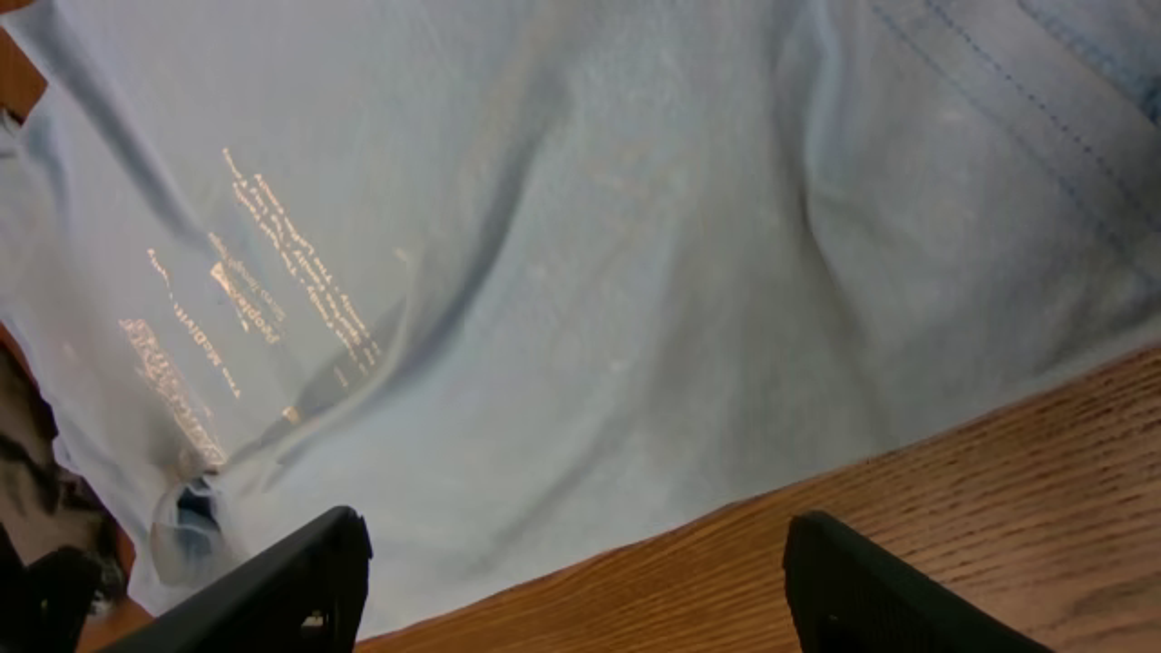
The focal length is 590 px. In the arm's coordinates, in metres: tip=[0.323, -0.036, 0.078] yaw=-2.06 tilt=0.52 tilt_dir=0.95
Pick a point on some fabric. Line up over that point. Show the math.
Fabric: pixel (514, 272)
Where the gripper would land: (732, 350)
Offset right in the picture ~ -0.075 m
Offset up in the picture ~ 0.012 m
Picture right, in the arm's axes = (cos(yaw), sin(yaw)) = (cos(-2.06), sin(-2.06)) = (-0.470, -0.883)
Picture up, in the arm's axes = (-sin(yaw), cos(yaw)) = (0.883, -0.470)
Move = offset right * picture right + offset up * picture up = -0.075 * (-0.470, -0.883) + 0.012 * (0.883, -0.470) = (0.046, 0.061) m
Goal = tip + move = (0.323, -0.036) + (0.046, 0.061) = (0.369, 0.025) m
Distance to move = sqrt(0.046**2 + 0.061**2) = 0.076 m
Lined up before moving (within 0.02 m)? 0.076 >= 0.02, so no
